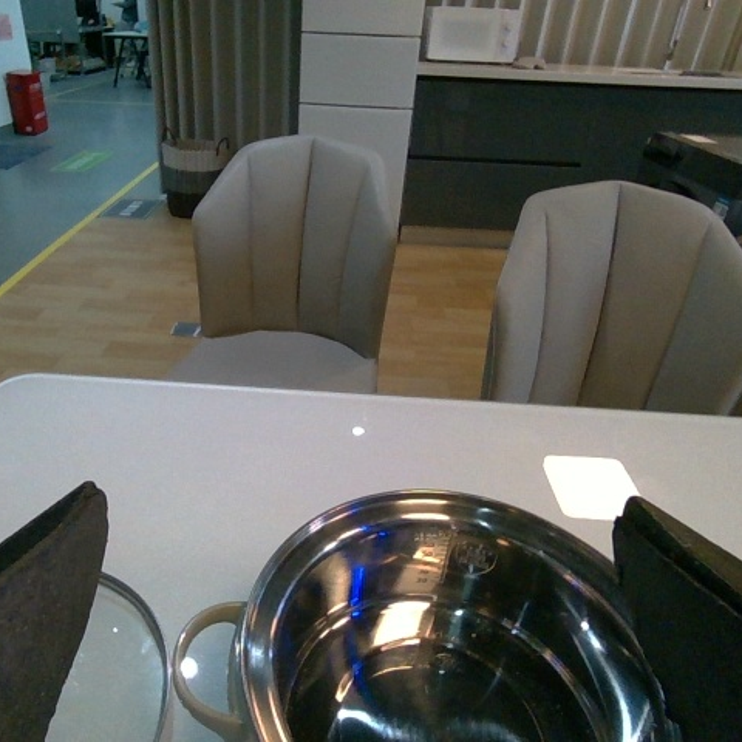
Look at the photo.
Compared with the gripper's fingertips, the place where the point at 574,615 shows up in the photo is lower.
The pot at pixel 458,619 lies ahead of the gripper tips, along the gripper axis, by 0.206 m.
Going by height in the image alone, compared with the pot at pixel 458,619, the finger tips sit higher.
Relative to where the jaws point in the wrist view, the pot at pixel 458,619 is 0.284 m down.
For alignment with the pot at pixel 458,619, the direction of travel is right.
